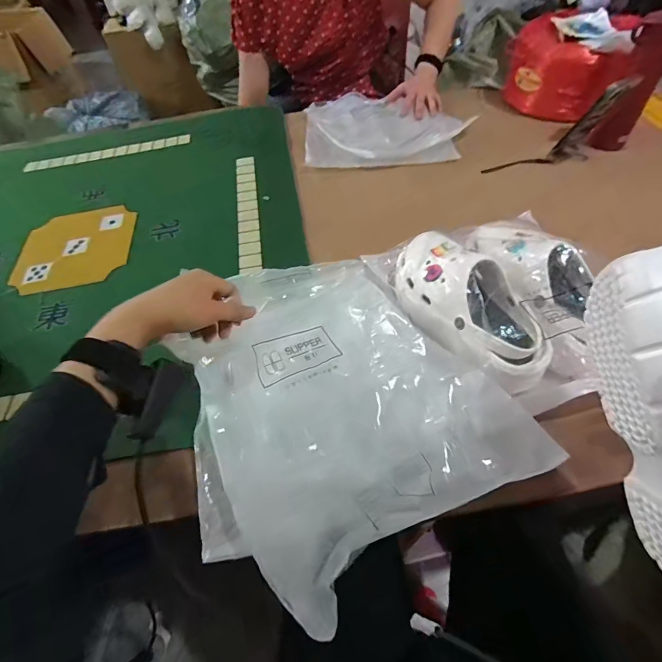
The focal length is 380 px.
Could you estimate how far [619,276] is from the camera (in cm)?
27.5

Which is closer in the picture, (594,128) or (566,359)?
(566,359)

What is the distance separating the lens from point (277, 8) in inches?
36.86

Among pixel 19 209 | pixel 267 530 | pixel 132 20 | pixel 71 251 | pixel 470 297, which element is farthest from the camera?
pixel 132 20

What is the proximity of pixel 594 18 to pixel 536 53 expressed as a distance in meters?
0.147

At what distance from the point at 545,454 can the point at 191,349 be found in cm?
36.8

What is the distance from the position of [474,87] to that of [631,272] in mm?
923

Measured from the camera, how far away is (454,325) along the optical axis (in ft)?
1.591

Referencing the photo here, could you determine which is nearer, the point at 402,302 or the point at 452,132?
the point at 402,302

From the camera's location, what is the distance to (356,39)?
0.982 meters

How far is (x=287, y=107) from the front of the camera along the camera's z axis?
3.933 ft

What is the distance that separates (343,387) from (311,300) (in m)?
0.146

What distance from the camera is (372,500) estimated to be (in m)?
0.384

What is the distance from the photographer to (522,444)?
36.6 centimetres

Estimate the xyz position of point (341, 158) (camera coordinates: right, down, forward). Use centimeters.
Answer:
(2.2, -35.6, 79.4)

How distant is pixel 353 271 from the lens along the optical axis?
0.585 meters

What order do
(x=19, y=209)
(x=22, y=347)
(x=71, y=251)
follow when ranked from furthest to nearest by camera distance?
(x=19, y=209)
(x=71, y=251)
(x=22, y=347)

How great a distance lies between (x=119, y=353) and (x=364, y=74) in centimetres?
108.8

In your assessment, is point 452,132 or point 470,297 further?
point 452,132

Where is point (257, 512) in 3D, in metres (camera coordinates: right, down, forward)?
(-0.071, 0.177, 0.376)

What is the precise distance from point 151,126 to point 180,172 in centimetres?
19.9

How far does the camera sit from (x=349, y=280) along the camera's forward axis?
1.886 ft

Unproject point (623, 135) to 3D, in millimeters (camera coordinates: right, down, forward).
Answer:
(561, -376, 738)
